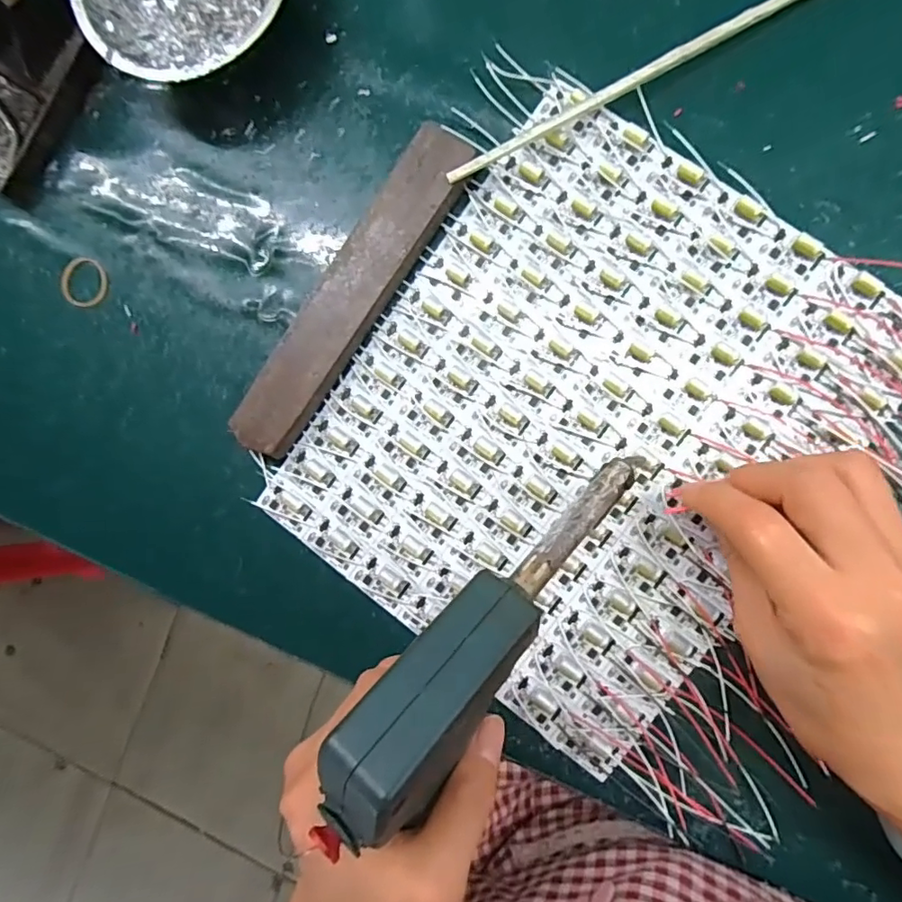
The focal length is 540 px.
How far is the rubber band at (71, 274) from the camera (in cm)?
33.3
